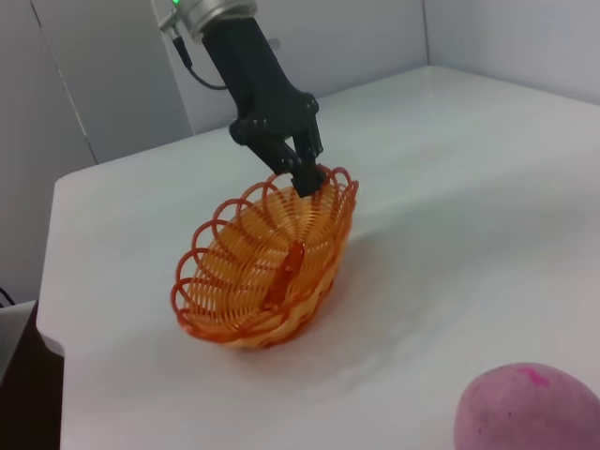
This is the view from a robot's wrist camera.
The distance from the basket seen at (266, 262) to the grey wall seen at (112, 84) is 87.5 cm.
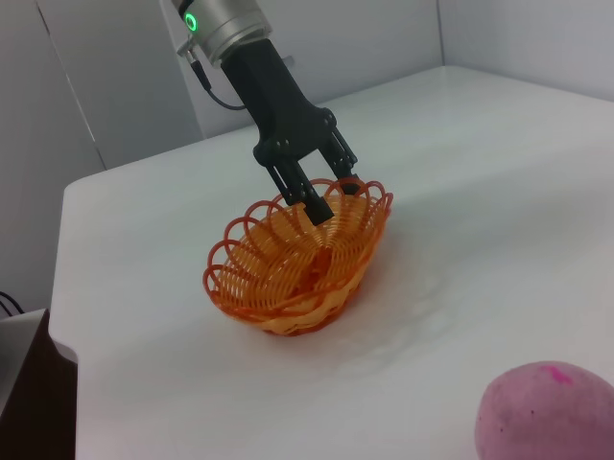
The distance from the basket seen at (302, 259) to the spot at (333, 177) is 19.0 cm.
